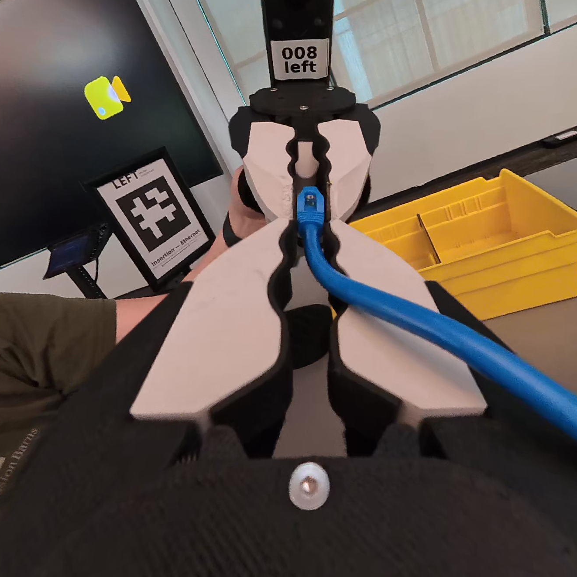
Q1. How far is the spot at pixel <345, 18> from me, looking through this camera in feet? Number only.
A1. 7.5

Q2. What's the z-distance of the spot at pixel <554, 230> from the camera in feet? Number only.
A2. 1.3

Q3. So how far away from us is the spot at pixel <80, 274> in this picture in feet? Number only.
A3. 6.4

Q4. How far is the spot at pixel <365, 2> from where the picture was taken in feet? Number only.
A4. 7.3

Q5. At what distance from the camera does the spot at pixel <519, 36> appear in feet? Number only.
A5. 7.2

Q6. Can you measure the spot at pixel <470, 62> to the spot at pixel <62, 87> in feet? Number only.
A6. 8.6

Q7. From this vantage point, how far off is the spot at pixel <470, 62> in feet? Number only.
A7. 7.6

